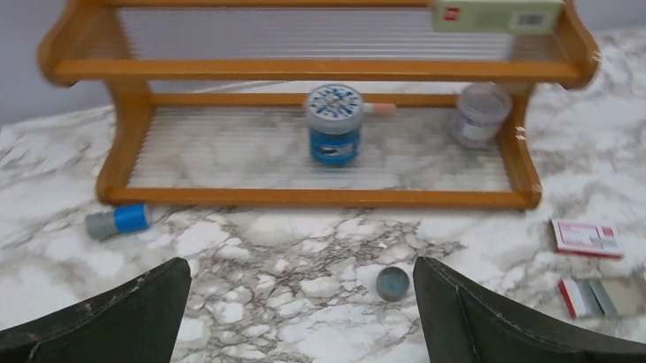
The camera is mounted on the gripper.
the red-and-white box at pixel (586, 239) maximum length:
6.6 centimetres
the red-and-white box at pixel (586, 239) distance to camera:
41.0 centimetres
